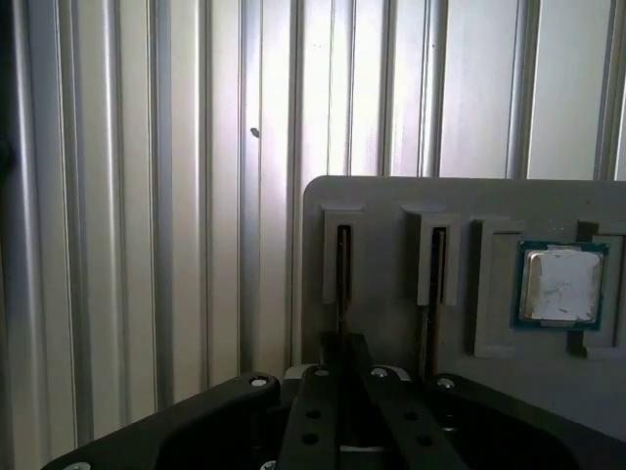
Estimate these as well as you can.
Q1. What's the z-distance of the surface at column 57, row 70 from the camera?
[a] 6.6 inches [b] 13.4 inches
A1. a

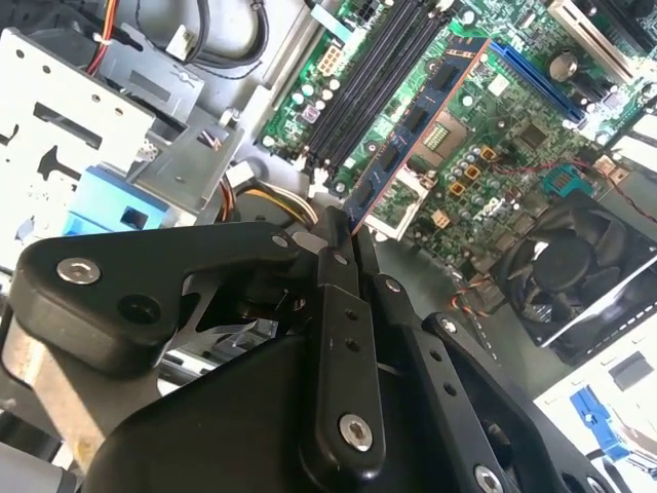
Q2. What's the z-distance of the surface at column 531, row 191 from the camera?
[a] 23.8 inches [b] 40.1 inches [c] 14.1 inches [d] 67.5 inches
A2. c

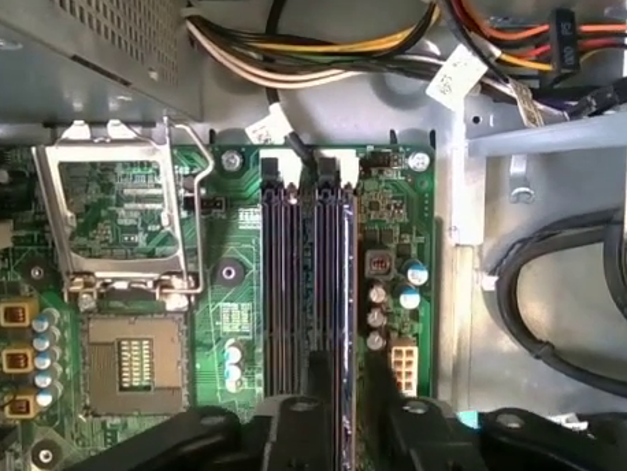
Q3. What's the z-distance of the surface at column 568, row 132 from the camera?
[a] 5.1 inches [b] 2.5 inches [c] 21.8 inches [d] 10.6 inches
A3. a

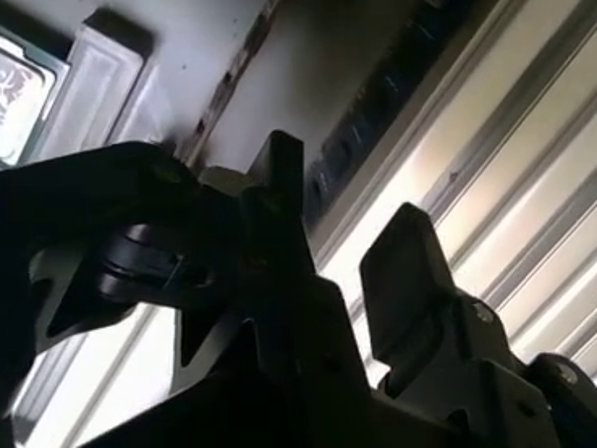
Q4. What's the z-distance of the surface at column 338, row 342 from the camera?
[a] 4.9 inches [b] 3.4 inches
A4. b

